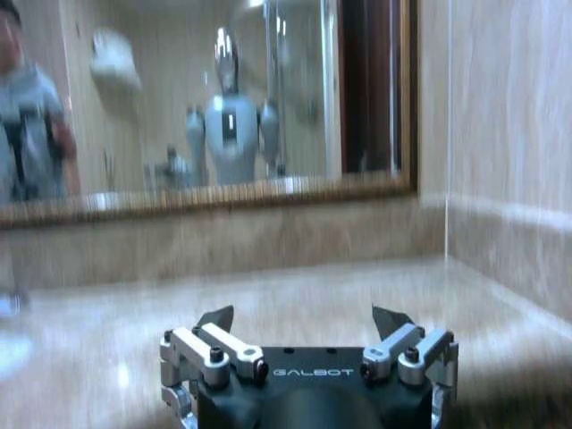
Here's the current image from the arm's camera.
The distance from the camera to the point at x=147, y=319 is 583 millimetres.
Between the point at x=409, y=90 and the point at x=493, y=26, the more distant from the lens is the point at x=409, y=90.
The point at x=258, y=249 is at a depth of 753 millimetres.
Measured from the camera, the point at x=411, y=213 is 759 millimetres away.
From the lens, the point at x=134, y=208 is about 721 millimetres away.
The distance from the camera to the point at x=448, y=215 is 757 millimetres.
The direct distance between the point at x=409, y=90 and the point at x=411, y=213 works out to 232 millimetres.
